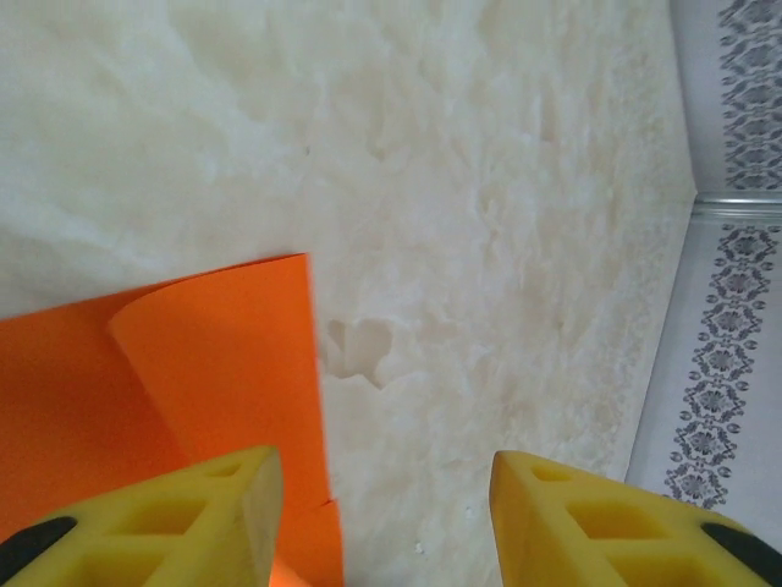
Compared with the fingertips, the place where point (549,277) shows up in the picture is higher.
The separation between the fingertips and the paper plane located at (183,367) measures 7.3cm.
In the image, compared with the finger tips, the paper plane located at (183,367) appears higher.
